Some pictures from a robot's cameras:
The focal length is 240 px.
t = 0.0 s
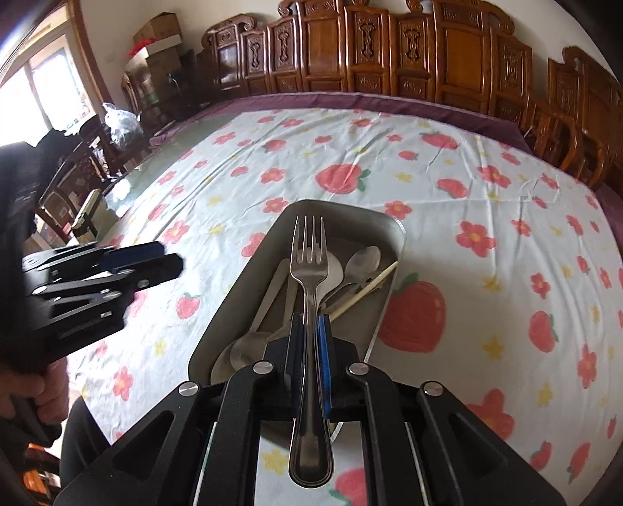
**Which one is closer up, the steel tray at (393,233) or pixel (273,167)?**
the steel tray at (393,233)

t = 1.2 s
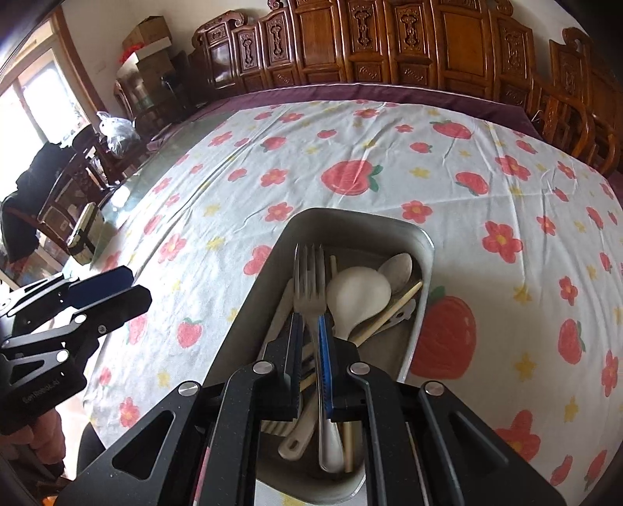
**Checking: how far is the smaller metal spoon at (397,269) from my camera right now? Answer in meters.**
0.195 meters

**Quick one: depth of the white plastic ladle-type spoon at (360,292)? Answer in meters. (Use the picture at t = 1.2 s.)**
0.180 meters

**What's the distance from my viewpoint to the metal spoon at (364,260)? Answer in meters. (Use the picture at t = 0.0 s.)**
0.236 meters

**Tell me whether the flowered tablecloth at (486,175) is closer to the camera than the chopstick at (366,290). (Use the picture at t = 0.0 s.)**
no

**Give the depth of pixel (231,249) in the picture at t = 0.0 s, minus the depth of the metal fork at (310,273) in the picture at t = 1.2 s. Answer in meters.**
0.091 meters

